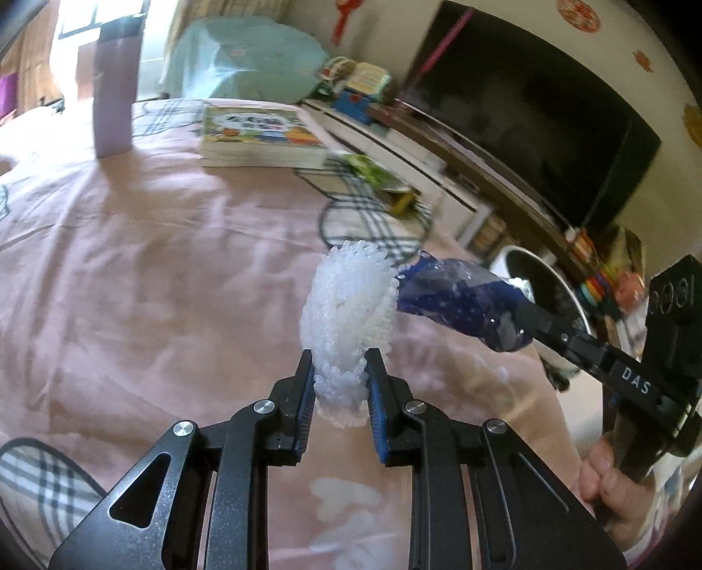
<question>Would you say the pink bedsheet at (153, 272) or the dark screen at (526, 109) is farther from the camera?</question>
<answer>The dark screen</answer>
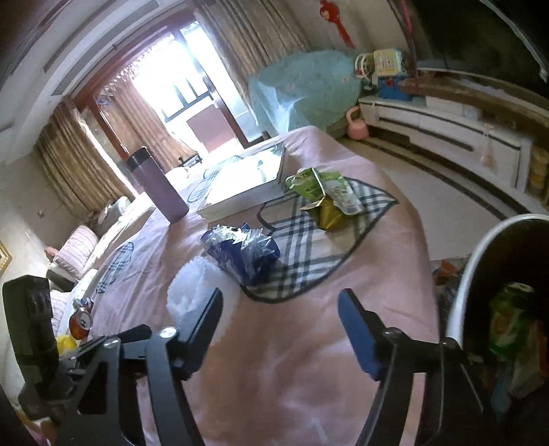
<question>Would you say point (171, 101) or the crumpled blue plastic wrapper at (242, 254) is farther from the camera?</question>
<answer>Point (171, 101)</answer>
